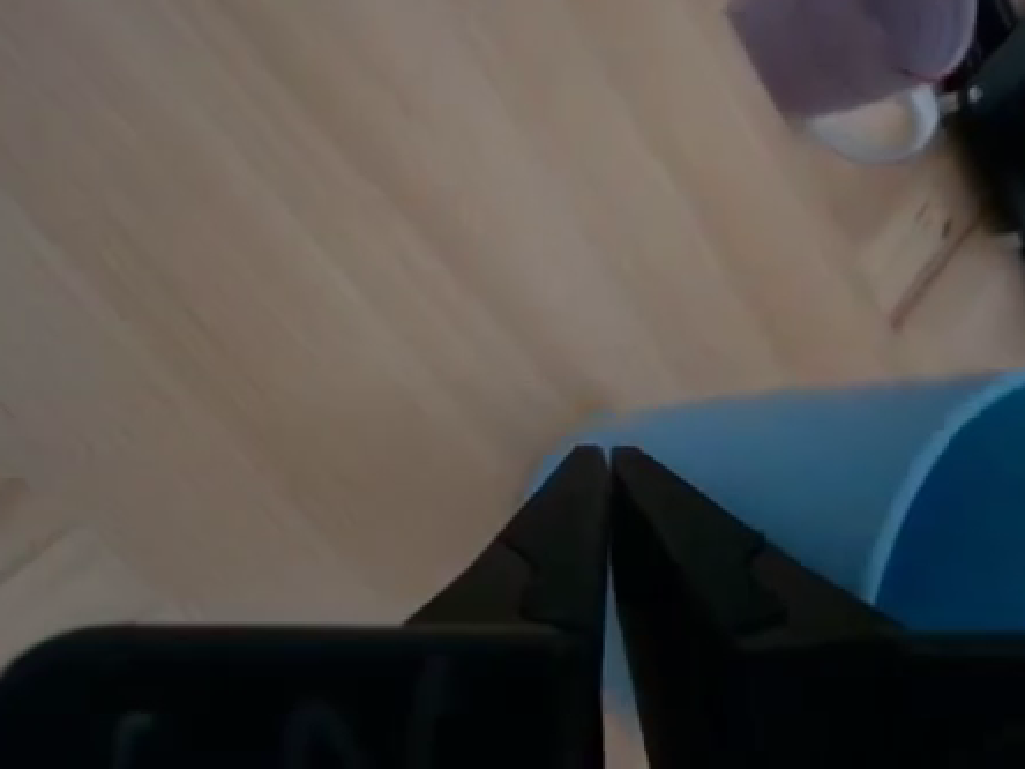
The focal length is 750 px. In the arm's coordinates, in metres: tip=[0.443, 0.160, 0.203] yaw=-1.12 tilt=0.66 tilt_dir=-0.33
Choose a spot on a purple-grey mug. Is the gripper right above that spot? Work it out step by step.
Purple-grey mug: pixel (853, 15)
Going straight down, the gripper lands at: (457, 473)
Gap right in the picture: about 0.193 m
Gap up in the picture: about 0.185 m
Picture right, in the arm's axes = (cos(yaw), sin(yaw)) = (cos(-1.12), sin(-1.12)) = (0.436, -0.900)
Picture up, in the arm's axes = (-sin(yaw), cos(yaw)) = (0.900, 0.436)
Move = gap right * picture right + gap up * picture up = 0.193 * (0.436, -0.900) + 0.185 * (0.900, 0.436) = (0.251, -0.093) m
New position = tip + move = (0.443, 0.160) + (0.251, -0.093) = (0.694, 0.067) m
Length of the move = sqrt(0.251^2 + (-0.093)^2) = 0.268 m
Lined up (within 0.02 m)? 0.268 >= 0.02, so no
